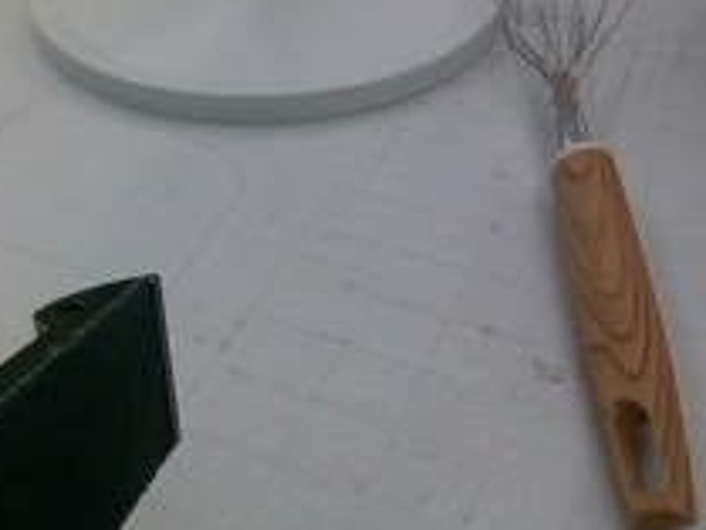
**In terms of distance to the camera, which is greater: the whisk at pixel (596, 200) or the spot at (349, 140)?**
spot at (349, 140)

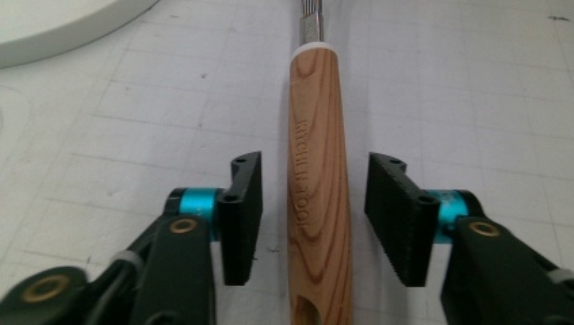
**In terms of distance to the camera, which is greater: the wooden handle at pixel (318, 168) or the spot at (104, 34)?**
spot at (104, 34)

